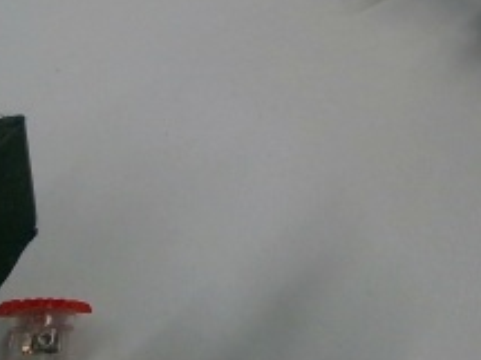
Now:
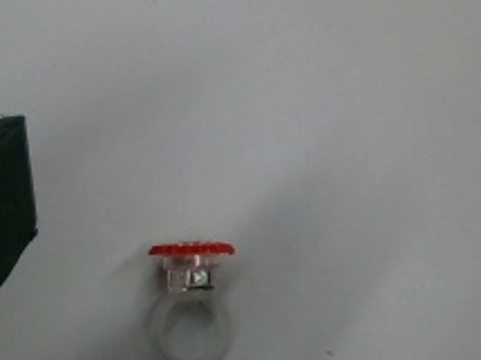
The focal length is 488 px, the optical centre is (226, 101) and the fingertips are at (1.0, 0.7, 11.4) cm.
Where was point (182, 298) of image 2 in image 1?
out of view
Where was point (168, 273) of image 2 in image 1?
[12, 337]
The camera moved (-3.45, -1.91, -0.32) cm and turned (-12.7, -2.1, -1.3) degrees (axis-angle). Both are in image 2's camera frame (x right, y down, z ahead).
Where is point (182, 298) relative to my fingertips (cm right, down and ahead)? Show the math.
Match in image 1: out of view, so can't triangulate
Estimated depth ≈ 13.8 cm
Right of the camera = (x − centre x) × depth ÷ focal length = (182 − 226) × 13.8 ÷ 488 = -1.2 cm
Down from the camera = (y − centre y) × depth ÷ focal length = (298 − 101) × 13.8 ÷ 488 = 5.6 cm
Offset = (right, down, depth) − fingertips = (-1.2, 5.6, 13.8) − (1.0, 0.7, 11.4) = (-2.2, 4.9, 2.4) cm
If I closed now, would that point be between the fingertips? no
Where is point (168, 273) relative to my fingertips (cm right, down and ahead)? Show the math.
Match in image 1: (12, 337)
Lens distortion: small
With the camera's turn undone = (12, 337) rotated by (12.7, 2.1, 1.3) degrees = (44, 208)
Shift in x = 44 − 168 = -124 px
Pixels from centre = 44 − 226 = -182 px
Depth = (focal length × move right − pixels from centre × move ahead) ÷ shift = (488 × (-3.45) − (-182) × (-0.32)) ÷ (-124) = (-1683.6 − 58.24) ÷ (-124) = -1741.84 ÷ (-124) = 14.0 cm
Right of the camera = (x − centre x) × depth ÷ focal length = (168 − 226) × 14.0 ÷ 488 = -1.7 cm
Down from the camera = (y − centre y) × depth ÷ focal length = (273 − 101) × 14.0 ÷ 488 = 4.9 cm
Offset = (right, down, depth) − fingertips = (-1.7, 4.9, 14.0) − (1.0, 0.7, 11.4) = (-2.7, 4.2, 2.6) cm
If I closed now, would that point be between the fingertips? no
